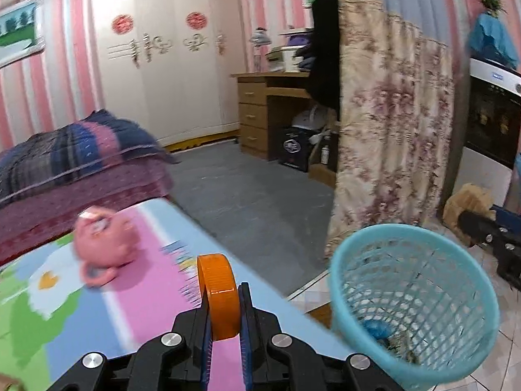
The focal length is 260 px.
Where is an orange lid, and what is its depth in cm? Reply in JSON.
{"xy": [218, 295], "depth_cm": 9.3}
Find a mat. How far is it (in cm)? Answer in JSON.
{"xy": [160, 252], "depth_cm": 33.7}
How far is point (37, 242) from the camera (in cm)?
86.3
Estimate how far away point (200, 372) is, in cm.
6.4
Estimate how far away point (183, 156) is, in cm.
231.3
